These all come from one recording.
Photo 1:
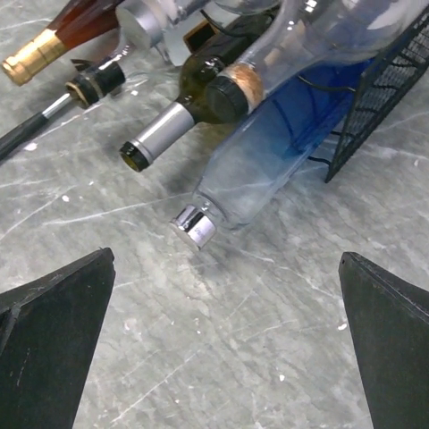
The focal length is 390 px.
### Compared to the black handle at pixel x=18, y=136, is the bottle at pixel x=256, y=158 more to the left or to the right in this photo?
Right.

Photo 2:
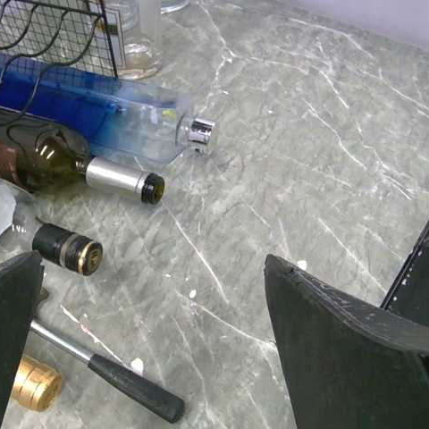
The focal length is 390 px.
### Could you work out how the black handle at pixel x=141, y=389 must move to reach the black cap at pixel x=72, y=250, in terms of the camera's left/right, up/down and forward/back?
Left 52 mm, then up 105 mm, then forward 2 mm.

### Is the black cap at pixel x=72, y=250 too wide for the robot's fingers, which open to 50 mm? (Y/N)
N.

